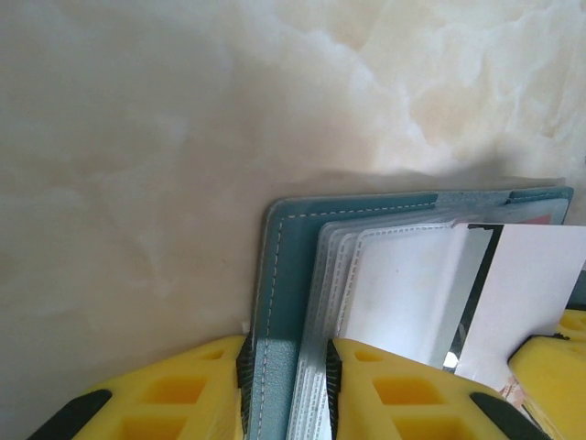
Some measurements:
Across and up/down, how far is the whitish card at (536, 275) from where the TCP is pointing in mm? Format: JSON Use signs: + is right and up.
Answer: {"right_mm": 79, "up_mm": 6}
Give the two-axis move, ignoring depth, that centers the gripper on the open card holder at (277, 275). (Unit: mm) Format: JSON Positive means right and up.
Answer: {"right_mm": -3, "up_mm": 23}
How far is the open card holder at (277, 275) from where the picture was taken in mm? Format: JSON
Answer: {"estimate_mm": 86}
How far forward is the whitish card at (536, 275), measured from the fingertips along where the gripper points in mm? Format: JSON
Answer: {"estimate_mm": 27}
